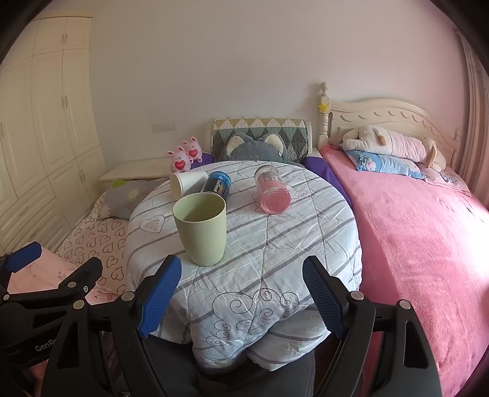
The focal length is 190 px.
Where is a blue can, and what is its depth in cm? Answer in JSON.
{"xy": [218, 186], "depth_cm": 41.6}
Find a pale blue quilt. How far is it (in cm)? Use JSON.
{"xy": [275, 244], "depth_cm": 33.4}
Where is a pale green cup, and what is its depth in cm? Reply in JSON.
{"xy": [200, 227], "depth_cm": 24.6}
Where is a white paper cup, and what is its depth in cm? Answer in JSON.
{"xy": [186, 183], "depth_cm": 46.1}
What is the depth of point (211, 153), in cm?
130.2
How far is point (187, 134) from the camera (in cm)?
149.7
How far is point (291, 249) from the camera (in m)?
0.32
